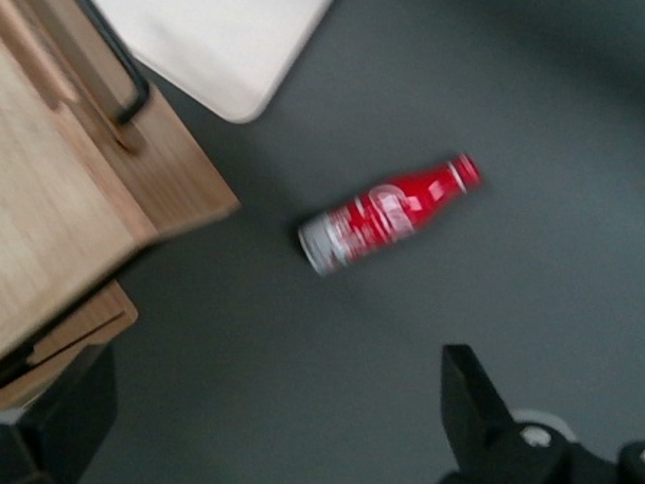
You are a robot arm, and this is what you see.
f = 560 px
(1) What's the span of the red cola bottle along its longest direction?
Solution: close to 19.2 centimeters
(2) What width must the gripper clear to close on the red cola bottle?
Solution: About 5.9 centimeters across.
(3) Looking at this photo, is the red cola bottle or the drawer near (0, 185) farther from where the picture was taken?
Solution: The red cola bottle is the more distant one.
